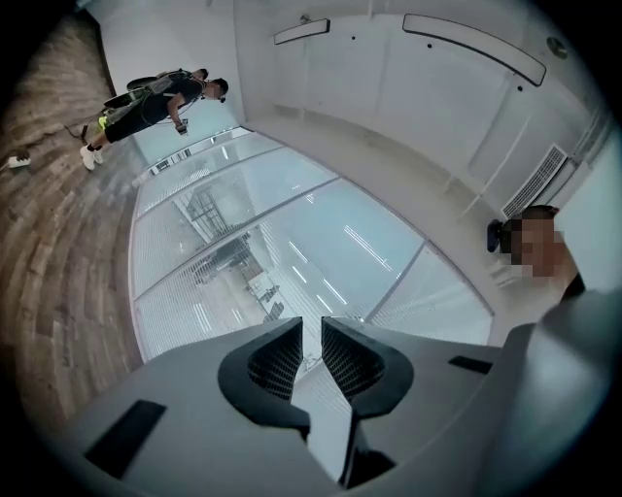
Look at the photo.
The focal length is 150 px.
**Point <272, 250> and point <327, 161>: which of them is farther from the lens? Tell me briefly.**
It would be point <327, 161>.

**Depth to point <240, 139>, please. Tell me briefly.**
Around 7.2 ft.

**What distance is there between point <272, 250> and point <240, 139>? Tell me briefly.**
About 8.5 ft, straight-line.

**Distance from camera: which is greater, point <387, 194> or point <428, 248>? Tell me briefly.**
I'd go with point <387, 194>.

